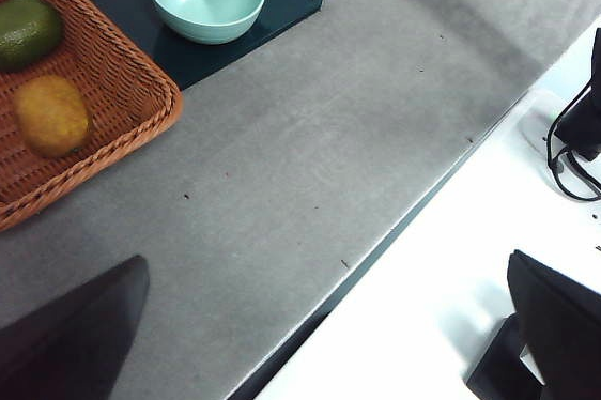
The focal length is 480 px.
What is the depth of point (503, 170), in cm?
54.4
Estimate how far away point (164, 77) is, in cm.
43.1
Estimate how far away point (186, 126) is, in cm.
48.4
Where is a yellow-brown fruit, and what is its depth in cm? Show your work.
Location: (50, 116)
Opposite edges: (36, 78), (68, 154)
Apparent size = √((68 − 36)² + (154 − 78)²) = 82 px
Real size ≈ 6.8 cm
Distance from the camera = focal length × real size / apparent size = 480 × 6.8 / 82 = 39.8 cm
